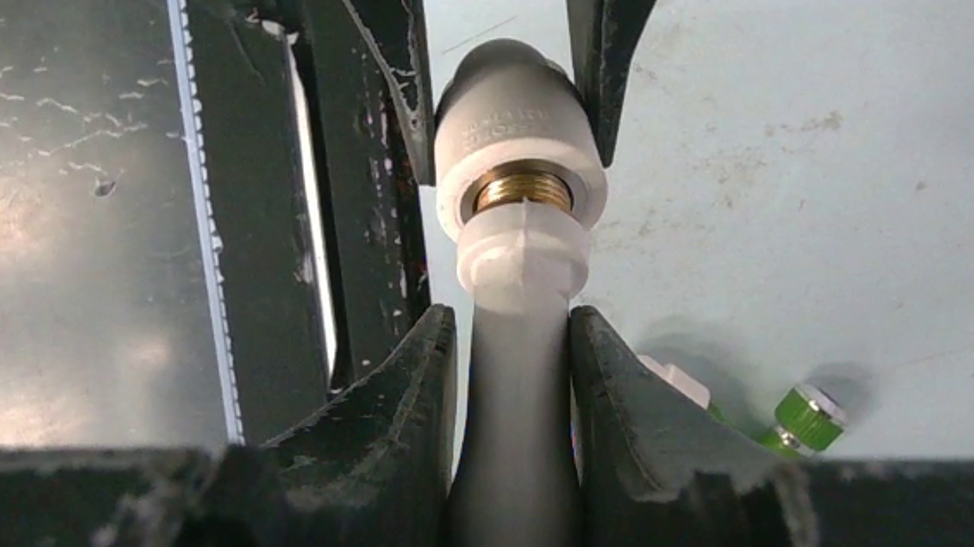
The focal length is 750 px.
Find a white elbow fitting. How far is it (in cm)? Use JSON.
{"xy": [512, 116], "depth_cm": 16.3}
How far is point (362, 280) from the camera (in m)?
0.48
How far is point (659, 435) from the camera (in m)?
0.08
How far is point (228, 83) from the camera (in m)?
0.47
